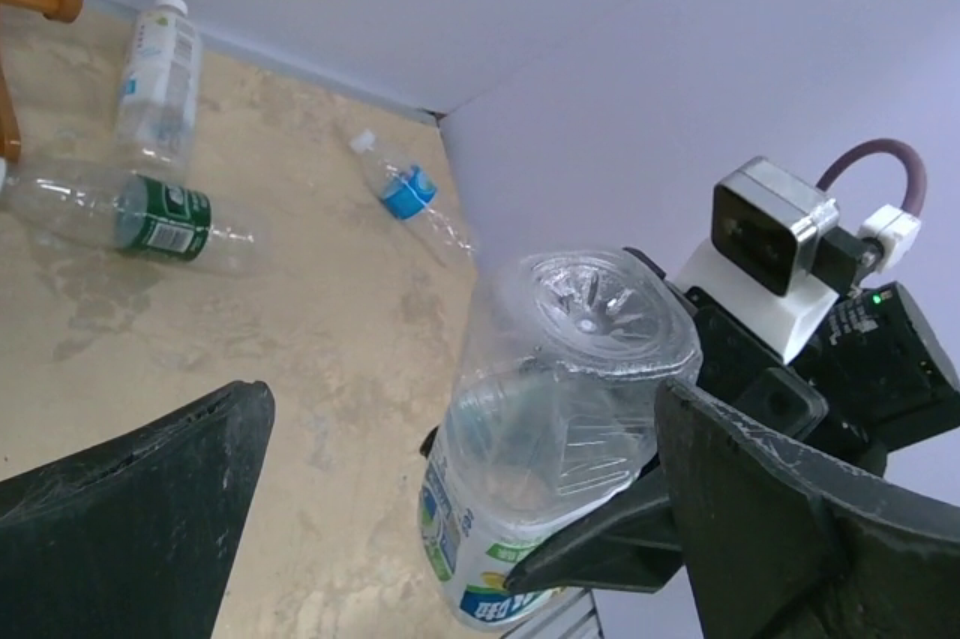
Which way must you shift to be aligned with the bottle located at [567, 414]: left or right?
right
